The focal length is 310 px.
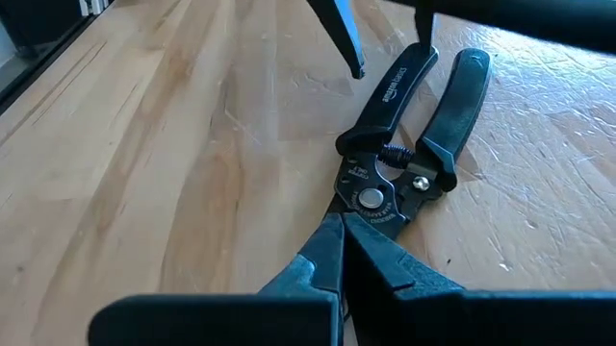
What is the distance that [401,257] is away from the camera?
7.3 centimetres

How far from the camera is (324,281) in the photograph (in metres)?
0.06

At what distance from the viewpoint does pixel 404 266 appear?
0.07 meters

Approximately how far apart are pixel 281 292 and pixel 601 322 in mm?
45

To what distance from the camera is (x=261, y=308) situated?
35 mm

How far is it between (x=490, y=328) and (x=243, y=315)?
2.8cm

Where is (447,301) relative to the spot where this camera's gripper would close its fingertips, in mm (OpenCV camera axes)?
(6, -3, -72)

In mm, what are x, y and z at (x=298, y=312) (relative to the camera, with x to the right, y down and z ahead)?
(-2, 16, 35)

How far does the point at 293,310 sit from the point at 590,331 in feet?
0.11

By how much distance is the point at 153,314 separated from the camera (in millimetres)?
35

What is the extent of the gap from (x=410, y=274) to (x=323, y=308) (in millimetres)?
36

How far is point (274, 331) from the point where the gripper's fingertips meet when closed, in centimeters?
7.5

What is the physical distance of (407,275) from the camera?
0.06m

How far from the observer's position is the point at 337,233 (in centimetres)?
8.8

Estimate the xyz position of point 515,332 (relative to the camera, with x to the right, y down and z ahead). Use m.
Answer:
(0.023, 0.018, 0.036)

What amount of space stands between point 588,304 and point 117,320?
0.175ft

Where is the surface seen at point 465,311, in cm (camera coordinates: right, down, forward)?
(1.7, 1.6, 3.5)

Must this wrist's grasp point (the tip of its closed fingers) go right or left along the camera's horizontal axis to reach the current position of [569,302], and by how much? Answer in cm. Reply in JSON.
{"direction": "right", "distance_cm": 1.8}

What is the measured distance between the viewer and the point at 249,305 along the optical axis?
0.04m

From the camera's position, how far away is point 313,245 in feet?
0.26
